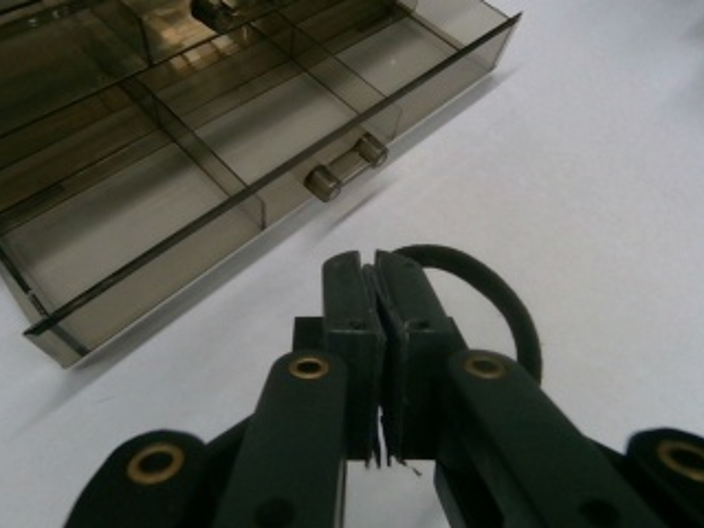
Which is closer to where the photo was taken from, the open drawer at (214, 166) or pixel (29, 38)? Depth-wise, of the open drawer at (214, 166) and pixel (29, 38), the nearer is pixel (29, 38).
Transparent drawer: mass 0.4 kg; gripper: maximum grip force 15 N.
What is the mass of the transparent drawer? The transparent drawer has a mass of 0.4 kg.
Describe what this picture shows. A black gripper with its jaws close together points toward a smoky, see-through drawer with dividers and a small handle on a white surface.
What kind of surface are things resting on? They are on a plain white surface.
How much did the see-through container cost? Can't tell from the photo.
